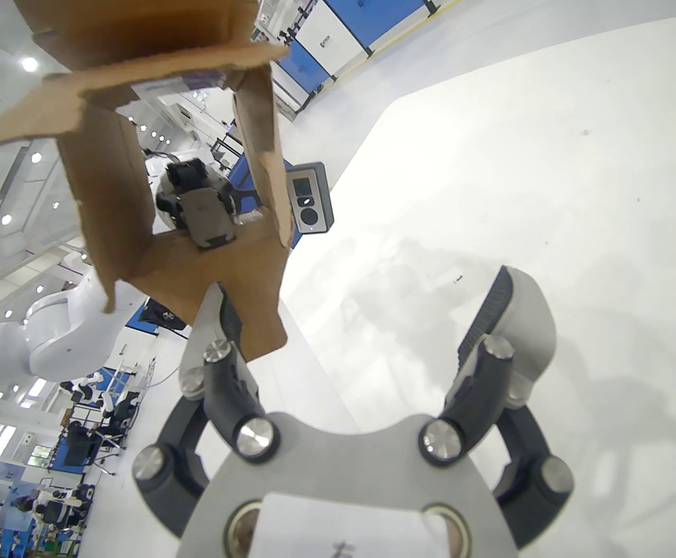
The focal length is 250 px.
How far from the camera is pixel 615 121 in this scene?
241mm

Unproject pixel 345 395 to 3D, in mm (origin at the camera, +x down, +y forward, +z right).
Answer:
(168, 323, 0)

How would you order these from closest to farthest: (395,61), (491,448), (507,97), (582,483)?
1. (582,483)
2. (491,448)
3. (507,97)
4. (395,61)

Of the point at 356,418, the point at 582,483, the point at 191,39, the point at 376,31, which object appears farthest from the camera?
the point at 376,31

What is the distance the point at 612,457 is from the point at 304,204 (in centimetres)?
29.8

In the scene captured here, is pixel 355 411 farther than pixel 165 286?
Yes

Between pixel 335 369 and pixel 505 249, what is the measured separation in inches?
10.33

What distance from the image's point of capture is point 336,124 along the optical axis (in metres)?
3.146

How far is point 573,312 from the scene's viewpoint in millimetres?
201

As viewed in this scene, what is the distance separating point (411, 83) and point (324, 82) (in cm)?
318.1

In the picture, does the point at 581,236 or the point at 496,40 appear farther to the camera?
the point at 496,40

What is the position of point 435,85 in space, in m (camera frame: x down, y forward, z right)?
(-0.392, 0.539, 0.195)

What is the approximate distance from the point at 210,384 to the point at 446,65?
255.2 centimetres

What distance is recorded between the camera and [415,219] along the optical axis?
1.268 ft

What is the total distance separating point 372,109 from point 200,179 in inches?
111.84

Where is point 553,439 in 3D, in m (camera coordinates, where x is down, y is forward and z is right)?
(0.127, 0.173, 0.150)

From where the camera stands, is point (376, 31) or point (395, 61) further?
point (376, 31)

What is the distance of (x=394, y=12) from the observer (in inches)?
118.01

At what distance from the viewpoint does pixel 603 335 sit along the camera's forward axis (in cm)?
18.1

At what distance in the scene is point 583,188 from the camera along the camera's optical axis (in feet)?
0.778

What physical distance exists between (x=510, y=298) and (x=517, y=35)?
2.238 m

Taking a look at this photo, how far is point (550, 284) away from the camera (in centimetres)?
22.3

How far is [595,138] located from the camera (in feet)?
0.819
